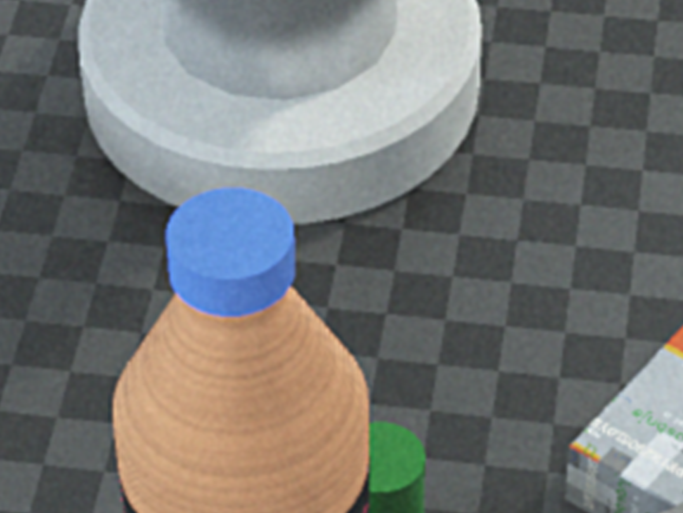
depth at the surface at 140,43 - 915 mm
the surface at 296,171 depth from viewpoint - 878 mm
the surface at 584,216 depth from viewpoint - 903 mm
